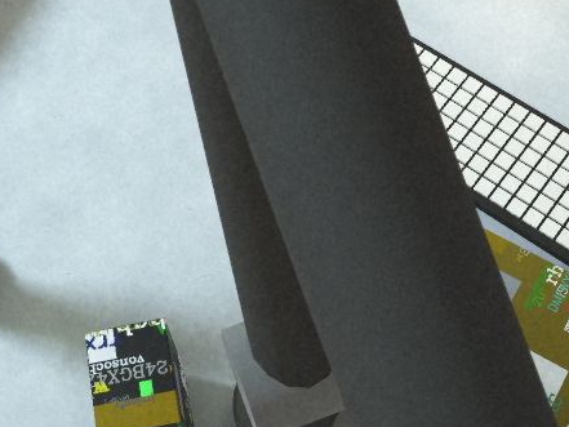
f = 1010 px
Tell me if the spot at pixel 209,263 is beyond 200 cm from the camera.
no
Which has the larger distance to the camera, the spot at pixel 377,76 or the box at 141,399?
box at 141,399
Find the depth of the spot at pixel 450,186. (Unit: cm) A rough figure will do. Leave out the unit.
36
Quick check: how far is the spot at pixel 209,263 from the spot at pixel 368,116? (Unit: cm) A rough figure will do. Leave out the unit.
68
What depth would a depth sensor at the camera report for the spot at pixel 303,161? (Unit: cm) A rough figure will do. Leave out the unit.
35
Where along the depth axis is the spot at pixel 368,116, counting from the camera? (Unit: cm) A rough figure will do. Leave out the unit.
35
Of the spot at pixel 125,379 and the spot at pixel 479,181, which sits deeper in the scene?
spot at pixel 479,181
